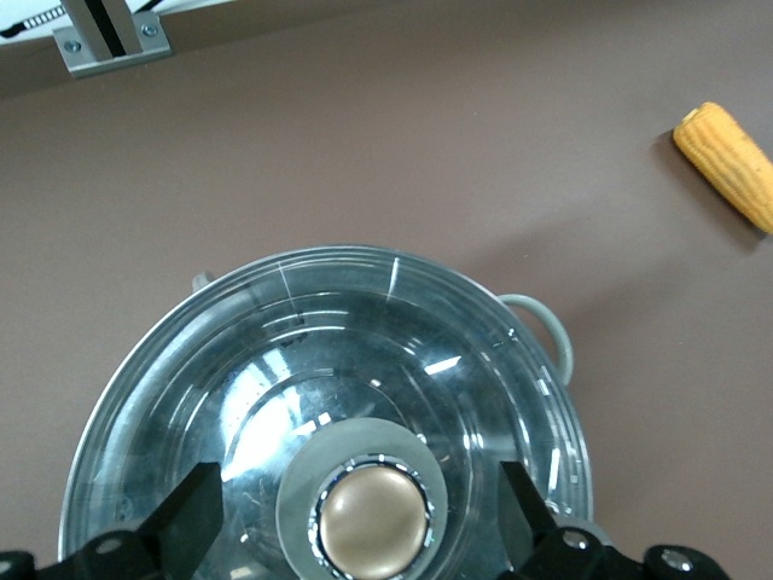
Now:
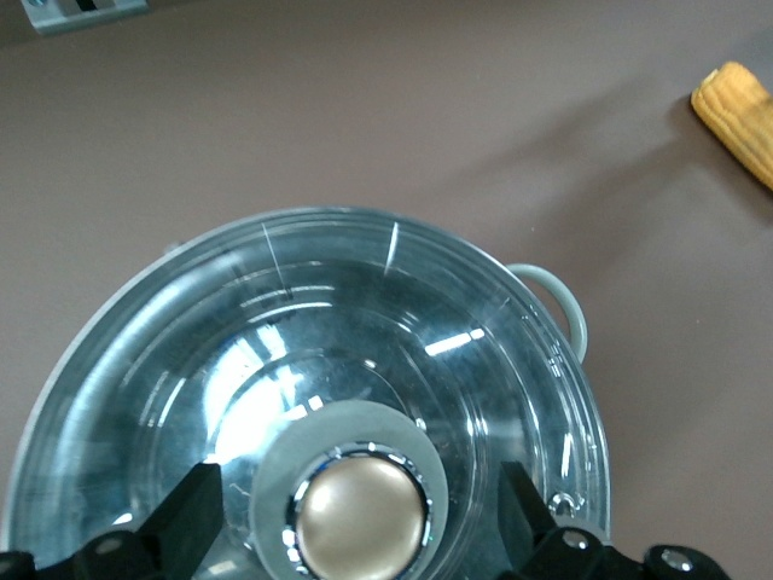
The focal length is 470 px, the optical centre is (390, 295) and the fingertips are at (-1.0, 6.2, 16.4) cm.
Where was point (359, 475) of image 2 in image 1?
[372, 482]
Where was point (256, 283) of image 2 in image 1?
[272, 310]
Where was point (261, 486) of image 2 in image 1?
[285, 493]
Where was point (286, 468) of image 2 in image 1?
[307, 477]
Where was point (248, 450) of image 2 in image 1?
[260, 461]
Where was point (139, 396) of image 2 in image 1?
[168, 413]
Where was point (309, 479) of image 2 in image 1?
[328, 486]
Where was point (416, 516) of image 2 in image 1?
[420, 518]
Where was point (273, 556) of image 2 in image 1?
[296, 554]
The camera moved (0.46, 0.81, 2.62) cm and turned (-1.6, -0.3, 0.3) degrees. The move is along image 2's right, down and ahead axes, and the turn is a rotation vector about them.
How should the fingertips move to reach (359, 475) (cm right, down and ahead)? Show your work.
Same point in image 1: (372, 482)
Lens distortion: small
With the camera's turn undone = (372, 482) rotated by (1.6, 0.3, -0.3) degrees = (376, 467)
Parallax in x = 376 − 359 = 17 px
Pixels from centre = 376 − 390 = -14 px
Depth = (focal length × move right − pixels from centre × move ahead) ÷ parallax = (470 × 0.46 − (-14) × 2.62) ÷ 17 = (216.2 − (-36.68)) ÷ 17 = 252.88 ÷ 17 = 14.9 cm
Right of the camera = (x − centre x) × depth ÷ focal length = (359 − 390) × 14.9 ÷ 470 = -1.0 cm
Down from the camera = (y − centre y) × depth ÷ focal length = (475 − 295) × 14.9 ÷ 470 = 5.7 cm
From the fingertips = (right, down, depth) − fingertips = (-1.0, 5.7, 14.9) − (-1.0, 6.2, 16.4) = (0.0, -0.5, -1.5) cm
Is that point where the fingertips would close? yes
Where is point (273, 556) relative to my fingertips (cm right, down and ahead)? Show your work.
Same point in image 1: (296, 554)
Lens distortion: small
With the camera's turn undone = (296, 554) rotated by (1.6, 0.3, -0.3) degrees = (301, 537)
Parallax in x = 301 − 273 = 28 px
Pixels from centre = 301 − 390 = -89 px
Depth = (focal length × move right − pixels from centre × move ahead) ÷ parallax = (470 × 0.46 − (-89) × 2.62) ÷ 28 = (216.2 − (-233.18)) ÷ 28 = 449.38 ÷ 28 = 16.0 cm
Right of the camera = (x − centre x) × depth ÷ focal length = (273 − 390) × 16.0 ÷ 470 = -4.0 cm
Down from the camera = (y − centre y) × depth ÷ focal length = (556 − 295) × 16.0 ÷ 470 = 8.9 cm
From the fingertips = (right, down, depth) − fingertips = (-4.0, 8.9, 16.0) − (-1.0, 6.2, 16.4) = (-3.0, 2.7, -0.4) cm
Is that point where the fingertips would close? no
